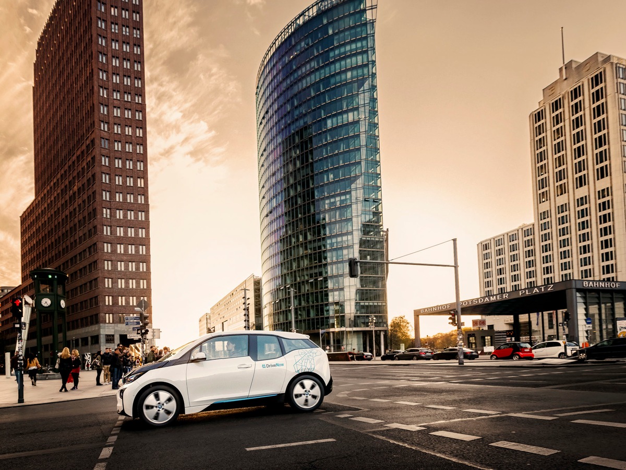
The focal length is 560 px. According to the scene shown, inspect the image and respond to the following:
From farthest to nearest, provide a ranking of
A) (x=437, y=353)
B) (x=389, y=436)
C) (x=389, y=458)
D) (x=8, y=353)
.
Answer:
(x=437, y=353), (x=8, y=353), (x=389, y=436), (x=389, y=458)

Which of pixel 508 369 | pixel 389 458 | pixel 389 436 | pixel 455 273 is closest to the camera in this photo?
pixel 389 458

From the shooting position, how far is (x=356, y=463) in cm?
588

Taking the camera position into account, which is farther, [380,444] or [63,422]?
[63,422]

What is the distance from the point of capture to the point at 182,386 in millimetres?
9555

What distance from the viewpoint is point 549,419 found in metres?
8.51

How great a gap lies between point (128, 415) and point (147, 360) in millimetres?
16428

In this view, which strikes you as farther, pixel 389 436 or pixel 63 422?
pixel 63 422

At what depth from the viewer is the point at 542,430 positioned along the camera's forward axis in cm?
753

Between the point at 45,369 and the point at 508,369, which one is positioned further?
the point at 45,369

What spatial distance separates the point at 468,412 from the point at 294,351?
326 centimetres

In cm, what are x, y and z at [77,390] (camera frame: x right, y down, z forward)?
(-1009, 666, 2422)

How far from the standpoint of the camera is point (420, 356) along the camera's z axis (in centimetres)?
5316

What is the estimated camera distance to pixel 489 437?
7109 millimetres

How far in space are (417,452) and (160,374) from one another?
16.1 ft

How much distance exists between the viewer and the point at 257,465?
598 cm

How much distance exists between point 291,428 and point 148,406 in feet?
8.39

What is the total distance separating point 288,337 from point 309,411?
140 centimetres

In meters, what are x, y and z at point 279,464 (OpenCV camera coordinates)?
(-0.36, 2.43, 5.99)

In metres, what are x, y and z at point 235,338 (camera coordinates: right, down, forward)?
(-1.41, 1.87, 10.20)

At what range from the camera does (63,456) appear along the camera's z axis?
7.27 m

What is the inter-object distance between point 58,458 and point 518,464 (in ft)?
17.9

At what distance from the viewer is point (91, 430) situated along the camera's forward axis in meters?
9.82
